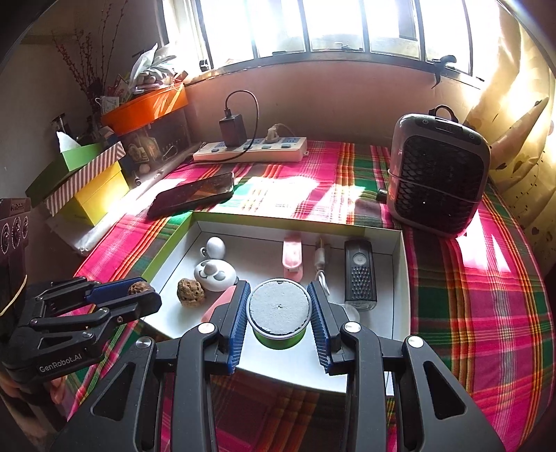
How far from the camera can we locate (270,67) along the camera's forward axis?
0.419 meters

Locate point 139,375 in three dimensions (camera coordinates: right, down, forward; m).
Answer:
(-0.045, 0.046, 0.047)

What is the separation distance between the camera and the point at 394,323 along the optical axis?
0.148m

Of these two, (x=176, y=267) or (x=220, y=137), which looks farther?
(x=220, y=137)

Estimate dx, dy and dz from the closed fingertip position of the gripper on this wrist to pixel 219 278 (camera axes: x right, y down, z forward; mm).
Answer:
(-55, 6, 64)

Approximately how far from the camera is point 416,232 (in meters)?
0.220

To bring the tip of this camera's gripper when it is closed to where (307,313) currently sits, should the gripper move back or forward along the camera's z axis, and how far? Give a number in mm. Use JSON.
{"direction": "back", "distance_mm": 29}

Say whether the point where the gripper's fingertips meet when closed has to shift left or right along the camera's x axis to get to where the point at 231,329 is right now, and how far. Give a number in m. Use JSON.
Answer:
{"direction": "left", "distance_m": 0.019}

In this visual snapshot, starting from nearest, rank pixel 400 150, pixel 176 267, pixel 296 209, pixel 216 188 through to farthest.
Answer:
pixel 400 150 < pixel 176 267 < pixel 296 209 < pixel 216 188

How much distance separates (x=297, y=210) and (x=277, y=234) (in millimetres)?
61

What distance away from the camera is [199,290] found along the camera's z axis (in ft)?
0.603

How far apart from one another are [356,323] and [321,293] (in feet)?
0.091

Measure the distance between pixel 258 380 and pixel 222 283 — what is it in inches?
3.72

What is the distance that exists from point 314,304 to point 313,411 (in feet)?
0.323

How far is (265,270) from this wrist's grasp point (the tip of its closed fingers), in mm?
88

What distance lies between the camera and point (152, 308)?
13.6 cm

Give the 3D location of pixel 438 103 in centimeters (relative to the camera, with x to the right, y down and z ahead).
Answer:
(37.6, -30.2, 31.8)

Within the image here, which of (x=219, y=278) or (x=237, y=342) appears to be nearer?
(x=237, y=342)

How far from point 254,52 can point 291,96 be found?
0.165m

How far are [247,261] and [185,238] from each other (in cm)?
8.6

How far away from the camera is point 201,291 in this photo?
186 millimetres

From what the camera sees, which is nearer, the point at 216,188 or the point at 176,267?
the point at 176,267

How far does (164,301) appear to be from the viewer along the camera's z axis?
0.201m

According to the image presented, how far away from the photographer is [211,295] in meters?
0.201

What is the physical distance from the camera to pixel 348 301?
157mm

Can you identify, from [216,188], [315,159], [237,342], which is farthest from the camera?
[315,159]

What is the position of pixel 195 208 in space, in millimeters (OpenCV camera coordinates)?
(-129, -40, 326)
